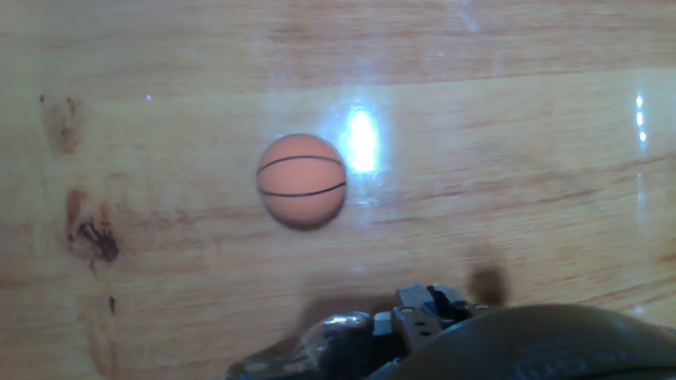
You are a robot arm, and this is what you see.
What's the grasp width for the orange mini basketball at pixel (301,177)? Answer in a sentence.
The orange mini basketball at pixel (301,177) measures 0.055 m across.
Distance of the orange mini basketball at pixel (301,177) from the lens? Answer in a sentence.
The distance between the lens and the orange mini basketball at pixel (301,177) is 0.289 m.
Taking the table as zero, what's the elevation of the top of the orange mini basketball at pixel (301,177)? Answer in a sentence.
Measured up from the table, the highest point of the orange mini basketball at pixel (301,177) is at 0.059 m.
